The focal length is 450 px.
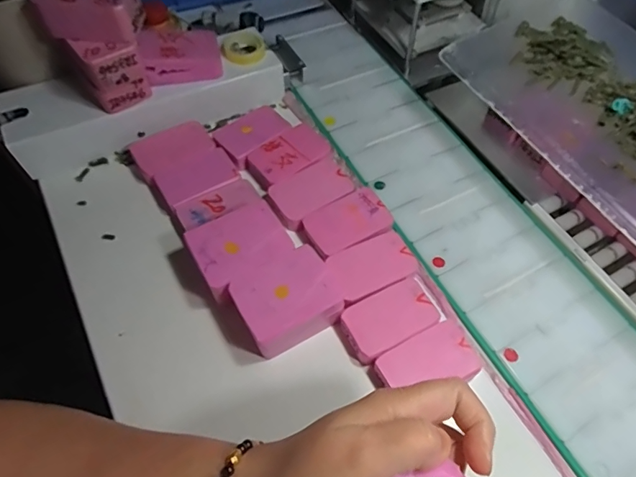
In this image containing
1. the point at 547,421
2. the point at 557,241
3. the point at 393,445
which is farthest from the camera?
the point at 557,241

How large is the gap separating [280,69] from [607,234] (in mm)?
357

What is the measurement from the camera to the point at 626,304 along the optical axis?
1.176 feet

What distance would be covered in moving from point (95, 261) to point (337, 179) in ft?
0.718

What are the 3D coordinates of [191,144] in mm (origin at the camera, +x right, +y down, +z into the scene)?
(-119, -88, 443)

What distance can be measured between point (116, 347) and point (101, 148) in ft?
0.645

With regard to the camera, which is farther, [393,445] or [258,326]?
[258,326]

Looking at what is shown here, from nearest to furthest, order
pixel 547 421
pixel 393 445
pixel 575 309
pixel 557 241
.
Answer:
pixel 393 445 < pixel 547 421 < pixel 575 309 < pixel 557 241

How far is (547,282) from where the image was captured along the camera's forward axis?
14.30 inches

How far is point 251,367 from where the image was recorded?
1.109 ft

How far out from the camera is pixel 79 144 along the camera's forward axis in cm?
43.1

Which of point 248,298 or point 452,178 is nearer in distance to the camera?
point 248,298

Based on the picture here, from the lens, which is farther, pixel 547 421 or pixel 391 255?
pixel 391 255

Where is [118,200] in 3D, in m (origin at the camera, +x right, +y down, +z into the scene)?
(-0.182, -0.034, 0.431)

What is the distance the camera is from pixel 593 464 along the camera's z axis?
0.287 meters

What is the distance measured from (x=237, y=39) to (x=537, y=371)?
419 mm

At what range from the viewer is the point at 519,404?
12.55 inches

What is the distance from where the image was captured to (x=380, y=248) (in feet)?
1.224

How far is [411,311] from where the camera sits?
0.343m

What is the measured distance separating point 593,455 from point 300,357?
21.9 centimetres

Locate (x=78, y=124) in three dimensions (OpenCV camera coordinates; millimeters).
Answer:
(-209, -100, 420)

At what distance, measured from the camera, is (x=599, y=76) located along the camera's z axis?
359 millimetres

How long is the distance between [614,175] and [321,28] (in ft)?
1.270
